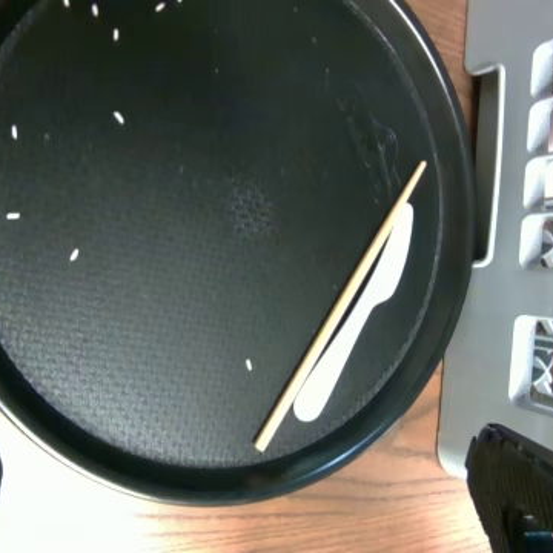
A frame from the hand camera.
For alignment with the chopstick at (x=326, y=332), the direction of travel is right.
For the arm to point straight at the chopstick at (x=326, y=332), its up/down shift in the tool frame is 0.11 m down.
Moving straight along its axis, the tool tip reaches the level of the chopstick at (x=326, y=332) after 0.22 m.
